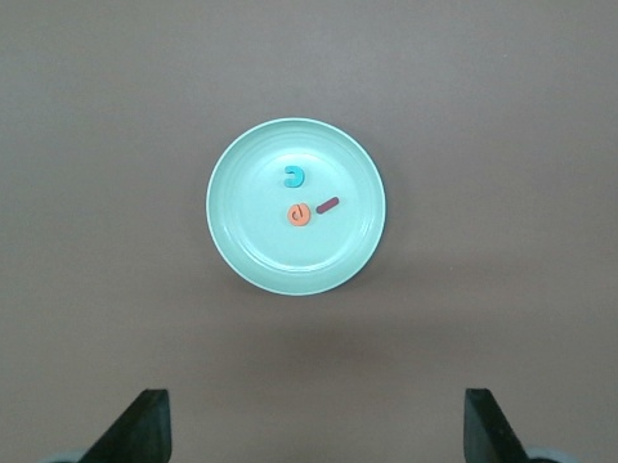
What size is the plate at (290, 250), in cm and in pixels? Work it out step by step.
Physical span ≈ 19.6 cm
Edges: (206, 207), (384, 207)
Span in pixels = 384 - 206 = 178 px
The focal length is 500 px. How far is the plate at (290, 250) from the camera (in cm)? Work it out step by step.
Distance = focal length × physical span / span in pixels = 500 × 19.6 / 178 = 55.1 cm
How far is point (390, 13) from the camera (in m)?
0.550
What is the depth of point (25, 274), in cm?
58.3
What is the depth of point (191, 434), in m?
0.606
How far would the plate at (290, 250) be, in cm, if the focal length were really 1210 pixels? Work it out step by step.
Distance = focal length × physical span / span in pixels = 1210 × 19.6 / 178 = 133.2 cm
